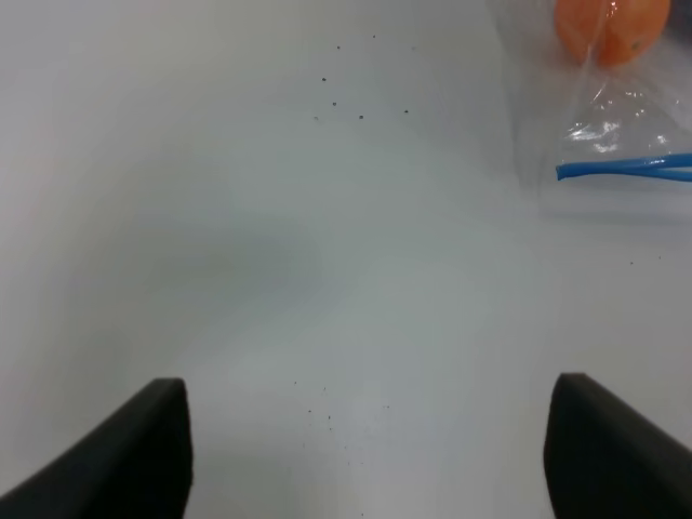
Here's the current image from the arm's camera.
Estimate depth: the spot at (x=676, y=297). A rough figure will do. around 16 in
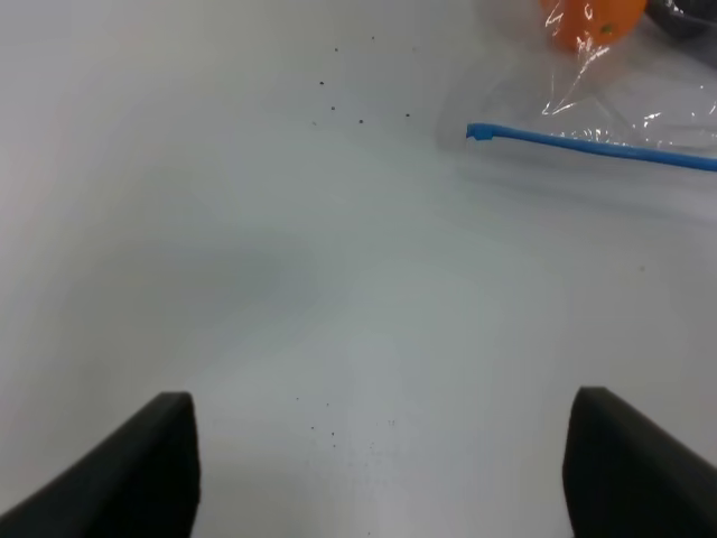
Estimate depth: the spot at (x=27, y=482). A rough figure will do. around 14 in
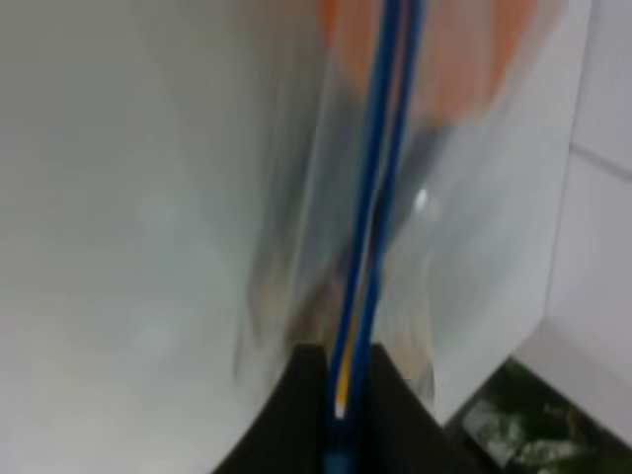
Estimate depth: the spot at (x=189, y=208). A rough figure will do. around 10 in
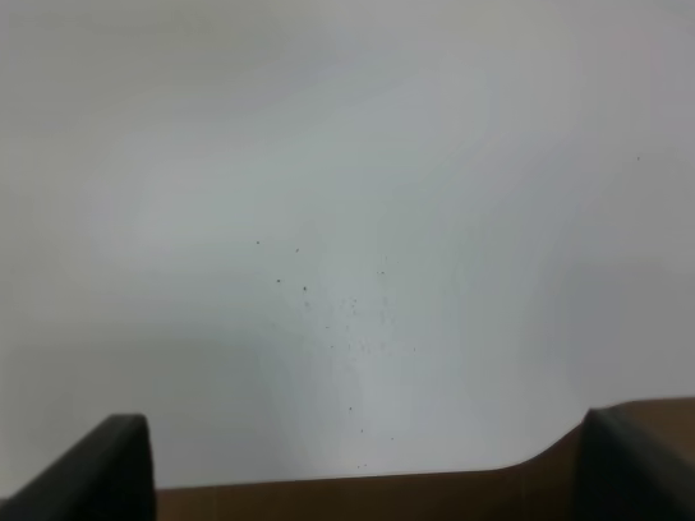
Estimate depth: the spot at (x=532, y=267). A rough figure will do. around 13 in
